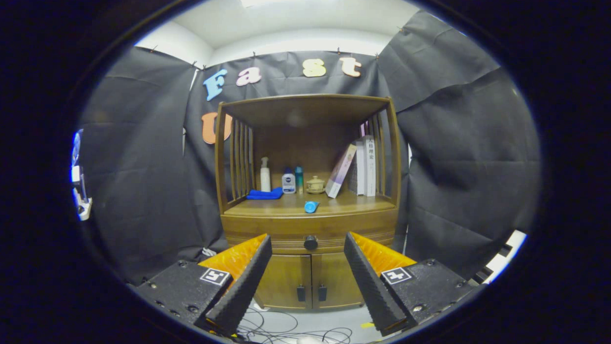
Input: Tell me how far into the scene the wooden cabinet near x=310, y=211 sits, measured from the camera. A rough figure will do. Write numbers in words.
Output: forty-two centimetres
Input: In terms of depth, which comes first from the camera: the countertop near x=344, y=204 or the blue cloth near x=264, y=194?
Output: the countertop
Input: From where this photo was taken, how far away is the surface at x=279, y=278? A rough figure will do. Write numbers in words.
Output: forty-two centimetres
